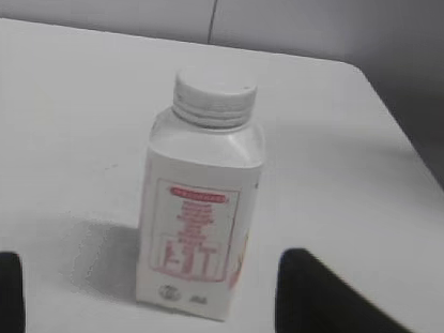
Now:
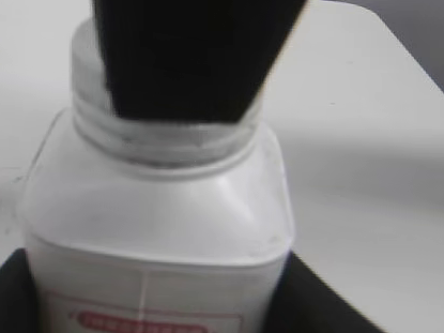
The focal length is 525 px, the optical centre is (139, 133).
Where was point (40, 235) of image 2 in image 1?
[156, 152]
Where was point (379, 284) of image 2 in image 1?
[330, 235]
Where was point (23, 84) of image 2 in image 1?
[100, 109]
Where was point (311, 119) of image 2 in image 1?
[299, 141]
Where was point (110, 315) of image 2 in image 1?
[185, 188]
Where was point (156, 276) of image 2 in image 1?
[205, 169]
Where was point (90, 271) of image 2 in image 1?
[179, 167]
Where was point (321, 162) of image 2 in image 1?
[303, 167]
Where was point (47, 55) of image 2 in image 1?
[114, 91]
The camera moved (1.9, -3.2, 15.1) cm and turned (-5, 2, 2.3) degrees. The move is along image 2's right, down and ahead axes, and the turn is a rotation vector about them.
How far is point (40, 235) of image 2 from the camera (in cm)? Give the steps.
Same point in image 1: (156, 152)
Lens distortion: small
Without the rotation = (156, 152) rotated by (5, -2, -2.3) degrees = (137, 106)
Shift in y = 106 - 235 = -129 px
Pixels from centre = 106 - 133 = -27 px
Depth = (focal length × move down - pixels from centre × move ahead) / shift = (525 × (-3.2) - (-27) × 15.1) / (-129) = (-1680 - (-407.7)) / (-129) = -1272.3 / (-129) = 9.9 cm
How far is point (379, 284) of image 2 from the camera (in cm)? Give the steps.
Same point in image 1: (330, 235)
Lens distortion: small
Without the rotation = (330, 235) rotated by (5, -2, -2.3) degrees = (310, 180)
Shift in y = 180 - 284 = -104 px
Pixels from centre = 180 - 133 = 47 px
Depth = (focal length × move down - pixels from centre × move ahead) / shift = (525 × (-3.2) - 47 × 15.1) / (-104) = (-1680 - 709.7) / (-104) = -2389.7 / (-104) = 23.0 cm
